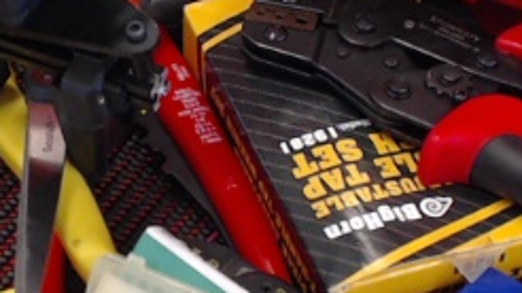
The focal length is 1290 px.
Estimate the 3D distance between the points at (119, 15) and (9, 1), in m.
0.030
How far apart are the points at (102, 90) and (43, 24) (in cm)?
2.4
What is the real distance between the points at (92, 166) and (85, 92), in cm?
3.6
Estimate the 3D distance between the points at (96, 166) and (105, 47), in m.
0.051
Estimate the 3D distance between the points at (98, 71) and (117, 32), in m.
0.014
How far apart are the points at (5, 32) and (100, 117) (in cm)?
3.6
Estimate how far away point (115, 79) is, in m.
0.363
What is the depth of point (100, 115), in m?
0.363
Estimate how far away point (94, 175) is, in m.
0.391
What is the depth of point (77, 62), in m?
0.359
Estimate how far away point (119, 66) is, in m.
0.363
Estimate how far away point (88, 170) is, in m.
0.391
